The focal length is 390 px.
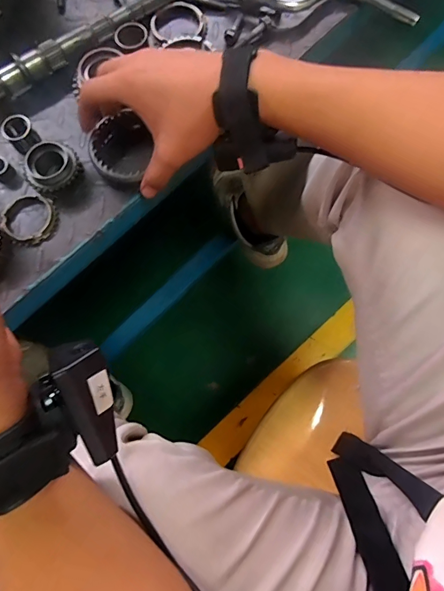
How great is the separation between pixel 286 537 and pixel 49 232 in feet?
1.19

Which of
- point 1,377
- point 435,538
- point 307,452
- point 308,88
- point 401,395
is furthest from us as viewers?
point 307,452

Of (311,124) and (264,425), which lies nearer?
(311,124)

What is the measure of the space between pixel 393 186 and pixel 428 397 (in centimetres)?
21.1

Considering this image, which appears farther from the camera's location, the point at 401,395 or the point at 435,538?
the point at 401,395

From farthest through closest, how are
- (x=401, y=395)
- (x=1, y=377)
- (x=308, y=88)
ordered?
(x=401, y=395) → (x=308, y=88) → (x=1, y=377)

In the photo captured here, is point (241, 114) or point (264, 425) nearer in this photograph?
point (241, 114)

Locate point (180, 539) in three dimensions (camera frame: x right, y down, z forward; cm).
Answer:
(-2.9, 17.0, 27.9)

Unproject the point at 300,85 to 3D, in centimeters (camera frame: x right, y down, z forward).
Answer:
(5.5, -15.0, 27.8)

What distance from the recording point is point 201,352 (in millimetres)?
1056

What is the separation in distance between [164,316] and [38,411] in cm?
84.2

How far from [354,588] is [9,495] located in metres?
0.31

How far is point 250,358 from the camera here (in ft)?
3.63

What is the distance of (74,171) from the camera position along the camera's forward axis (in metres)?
0.38

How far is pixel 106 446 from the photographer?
236 mm

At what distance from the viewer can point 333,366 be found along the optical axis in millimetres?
620

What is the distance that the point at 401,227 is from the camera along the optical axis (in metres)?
0.34

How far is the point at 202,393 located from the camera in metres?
1.01

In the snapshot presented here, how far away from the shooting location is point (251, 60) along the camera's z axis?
0.939ft

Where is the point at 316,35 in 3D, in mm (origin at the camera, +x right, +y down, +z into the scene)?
(107, -297, 443)

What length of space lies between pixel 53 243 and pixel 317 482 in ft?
1.53

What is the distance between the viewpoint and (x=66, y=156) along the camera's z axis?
0.38 meters

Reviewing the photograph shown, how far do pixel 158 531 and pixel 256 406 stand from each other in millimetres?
716
